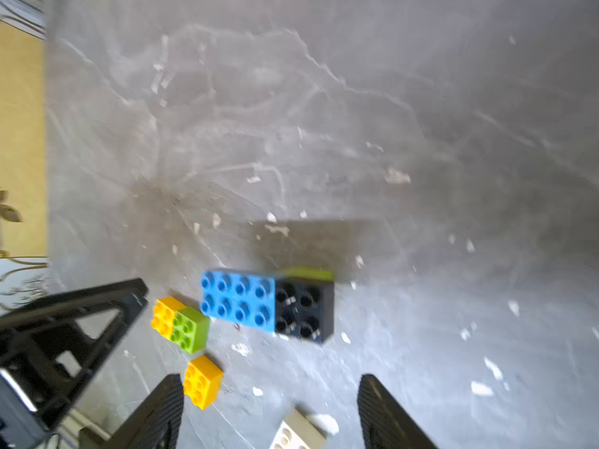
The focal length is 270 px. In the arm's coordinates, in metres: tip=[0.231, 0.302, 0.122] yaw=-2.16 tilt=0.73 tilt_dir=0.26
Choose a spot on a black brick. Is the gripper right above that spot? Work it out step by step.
Black brick: pixel (304, 312)
Spot straight below the gripper: (334, 331)
Offset right in the picture ≈ -0.013 m
Offset up in the picture ≈ 0.011 m
Picture right, in the arm's axes = (cos(yaw), sin(yaw)) = (cos(-2.16), sin(-2.16)) = (-0.556, -0.831)
Picture up, in the arm's axes = (-sin(yaw), cos(yaw)) = (0.831, -0.556)
Move = offset right · picture right + offset up · picture up = -0.013 · (-0.556, -0.831) + 0.011 · (0.831, -0.556) = (0.016, 0.005) m
New position = tip + move = (0.231, 0.302) + (0.016, 0.005) = (0.247, 0.307) m
Length of the move = √(0.016² + 0.005²) = 0.017 m
Lined up (within 0.02 m)? 0.017 < 0.02, so yes
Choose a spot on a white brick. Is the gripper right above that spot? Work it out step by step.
White brick: pixel (295, 445)
Spot straight below the gripper: (334, 331)
Offset right in the picture ≈ -0.038 m
Offset up in the picture ≈ -0.095 m
Picture right, in the arm's axes = (cos(yaw), sin(yaw)) = (cos(-2.16), sin(-2.16)) = (-0.556, -0.831)
Picture up, in the arm's axes = (-sin(yaw), cos(yaw)) = (0.831, -0.556)
Move = offset right · picture right + offset up · picture up = -0.038 · (-0.556, -0.831) + (-0.095) · (0.831, -0.556) = (-0.058, 0.084) m
New position = tip + move = (0.231, 0.302) + (-0.058, 0.084) = (0.173, 0.386) m
Length of the move = √((-0.058)² + 0.084²) = 0.102 m
Lined up (within 0.02 m)? 0.102 ≥ 0.02, so no
